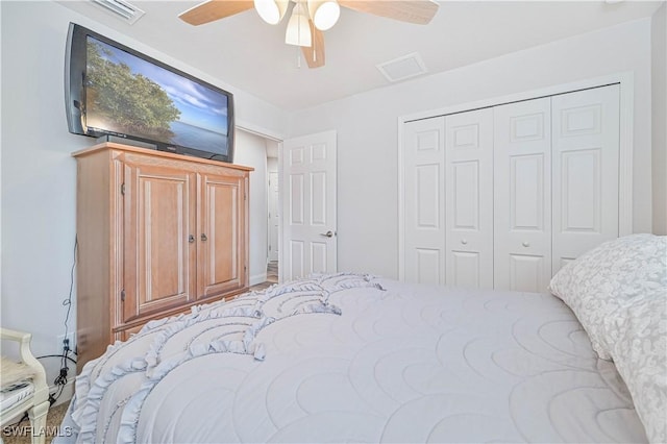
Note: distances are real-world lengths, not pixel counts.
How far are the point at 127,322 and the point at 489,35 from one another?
311 centimetres

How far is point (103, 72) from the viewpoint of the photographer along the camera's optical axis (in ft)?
5.96

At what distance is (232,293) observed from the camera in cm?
240

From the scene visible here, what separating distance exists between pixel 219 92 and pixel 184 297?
1.78 meters

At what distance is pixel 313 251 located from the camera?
3.37 metres

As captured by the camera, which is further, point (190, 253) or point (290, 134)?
point (290, 134)

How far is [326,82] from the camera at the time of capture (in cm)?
284

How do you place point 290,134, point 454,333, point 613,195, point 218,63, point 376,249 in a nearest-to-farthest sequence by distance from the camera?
point 454,333 < point 613,195 < point 218,63 < point 376,249 < point 290,134

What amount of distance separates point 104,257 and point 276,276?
338cm

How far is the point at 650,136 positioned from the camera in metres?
1.92

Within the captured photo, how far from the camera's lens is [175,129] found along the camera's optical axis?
2232 mm

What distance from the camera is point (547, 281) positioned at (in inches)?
88.0

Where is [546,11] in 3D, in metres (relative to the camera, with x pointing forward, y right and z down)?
(1.88, 1.39, -1.37)

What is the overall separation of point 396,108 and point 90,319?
298 cm

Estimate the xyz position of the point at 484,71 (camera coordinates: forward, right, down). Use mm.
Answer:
(2475, 1295, -1295)

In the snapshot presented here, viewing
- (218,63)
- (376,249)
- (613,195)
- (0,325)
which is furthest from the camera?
(376,249)

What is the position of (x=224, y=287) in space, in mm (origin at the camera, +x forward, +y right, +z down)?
(2328, -881, 527)

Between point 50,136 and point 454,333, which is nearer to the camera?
point 454,333

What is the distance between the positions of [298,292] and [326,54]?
1.96 metres

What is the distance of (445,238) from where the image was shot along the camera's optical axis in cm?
266

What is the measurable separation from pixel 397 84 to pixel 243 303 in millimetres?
2567

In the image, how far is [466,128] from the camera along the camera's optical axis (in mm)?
2551

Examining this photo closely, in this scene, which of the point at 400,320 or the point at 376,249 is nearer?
the point at 400,320
